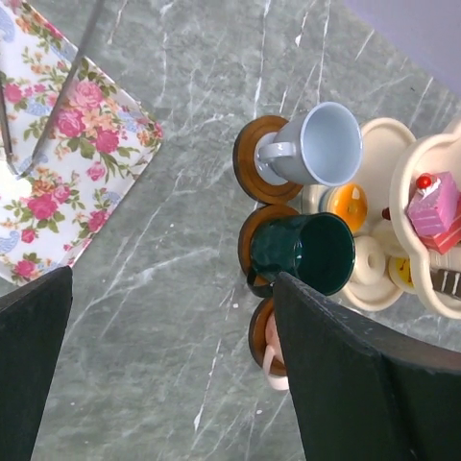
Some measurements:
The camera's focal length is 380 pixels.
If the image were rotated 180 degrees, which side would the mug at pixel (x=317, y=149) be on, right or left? left
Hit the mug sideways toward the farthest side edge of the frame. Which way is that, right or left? left
